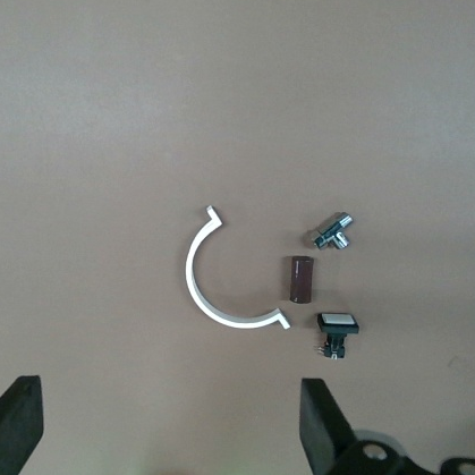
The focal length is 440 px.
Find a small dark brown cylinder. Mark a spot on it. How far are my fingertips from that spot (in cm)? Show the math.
Where the fingertips would meet: at (170, 403), depth ≈ 16.4 cm
Small dark brown cylinder: at (302, 265), depth ≈ 59.7 cm
Forward = object depth − fingertip depth = 59.7 − 16.4 = 43.3 cm
Right of the fingertips ≈ 15.1 cm
Down from the fingertips ≈ -2.3 cm
Total distance = √(forward² + right² + down²) = √(43.3² + 15.1² + (-2.3)²) = 45.9 cm
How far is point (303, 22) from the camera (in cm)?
56.4
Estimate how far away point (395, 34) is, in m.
0.560
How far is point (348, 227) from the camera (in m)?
0.606
